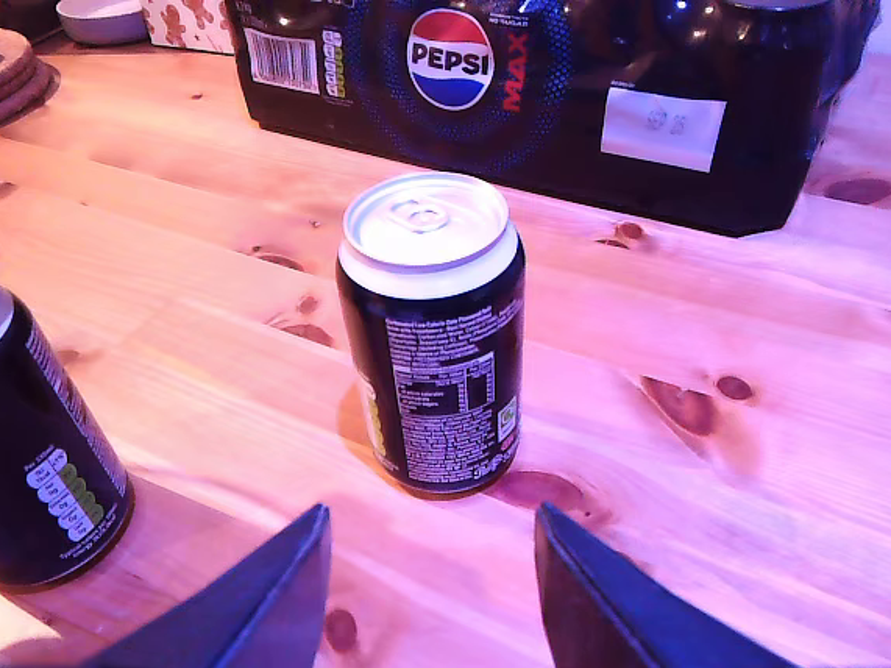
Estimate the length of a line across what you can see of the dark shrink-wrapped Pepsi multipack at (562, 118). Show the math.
Real size ≈ 38.1 cm
Endpoints: (253, 118), (827, 118)
Size in the image = 827 - 253 = 574 px
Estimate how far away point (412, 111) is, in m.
0.456
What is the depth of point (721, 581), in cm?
25.3
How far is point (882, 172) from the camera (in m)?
0.431
